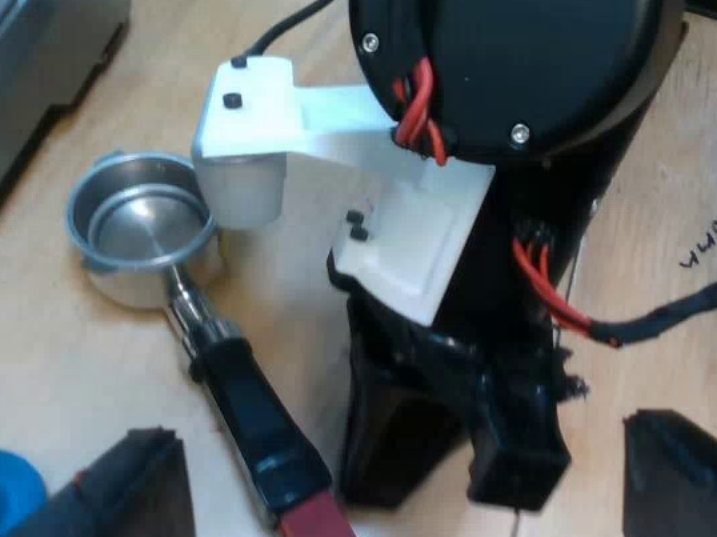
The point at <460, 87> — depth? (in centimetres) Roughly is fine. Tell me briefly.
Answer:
Along the camera's viewing axis, the point at <460, 87> is 18 cm out.
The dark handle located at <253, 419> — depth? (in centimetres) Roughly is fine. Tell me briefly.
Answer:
Along the camera's viewing axis, the dark handle located at <253, 419> is 29 cm out.
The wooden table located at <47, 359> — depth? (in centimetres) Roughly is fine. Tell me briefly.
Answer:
Along the camera's viewing axis, the wooden table located at <47, 359> is 33 cm out.
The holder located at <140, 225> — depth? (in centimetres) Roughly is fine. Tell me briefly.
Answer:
Along the camera's viewing axis, the holder located at <140, 225> is 34 cm out.
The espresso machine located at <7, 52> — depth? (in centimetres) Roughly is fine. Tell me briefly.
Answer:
Along the camera's viewing axis, the espresso machine located at <7, 52> is 34 cm out.
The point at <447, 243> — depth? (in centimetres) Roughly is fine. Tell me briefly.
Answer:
Along the camera's viewing axis, the point at <447, 243> is 22 cm out.
